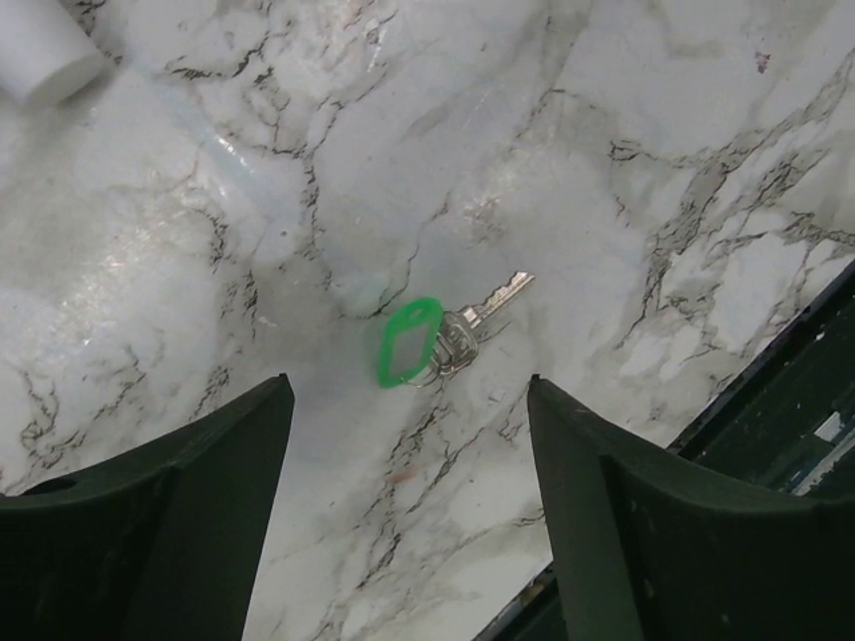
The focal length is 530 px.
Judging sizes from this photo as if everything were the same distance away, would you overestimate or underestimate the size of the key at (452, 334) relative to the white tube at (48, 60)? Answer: underestimate
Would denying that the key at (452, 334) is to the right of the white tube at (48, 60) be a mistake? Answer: yes
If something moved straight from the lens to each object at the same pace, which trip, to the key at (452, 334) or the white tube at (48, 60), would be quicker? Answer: the white tube
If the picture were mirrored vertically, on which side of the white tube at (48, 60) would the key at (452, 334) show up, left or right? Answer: right
